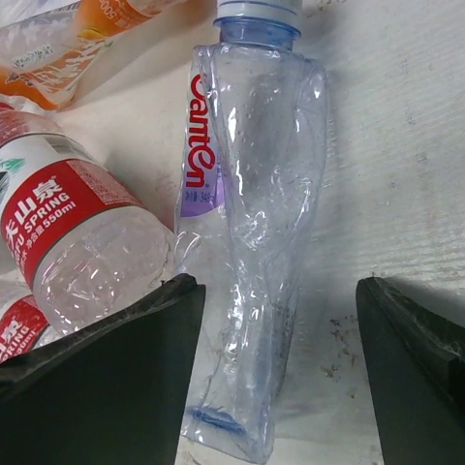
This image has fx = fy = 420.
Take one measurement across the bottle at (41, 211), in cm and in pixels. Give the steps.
Physical size ≈ 5.8 cm
Edges: (1, 234), (110, 174)
Apparent size = √((110 - 1)² + (234 - 174)²) = 124 px
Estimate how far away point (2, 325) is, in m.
0.23
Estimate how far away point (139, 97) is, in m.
0.25
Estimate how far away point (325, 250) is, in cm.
16.6
